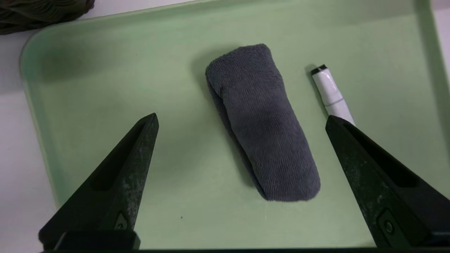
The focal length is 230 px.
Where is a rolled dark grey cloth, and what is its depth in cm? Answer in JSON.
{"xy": [263, 127], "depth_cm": 16.3}
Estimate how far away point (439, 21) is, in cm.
24.6
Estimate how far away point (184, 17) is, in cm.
20.2
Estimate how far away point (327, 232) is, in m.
0.220
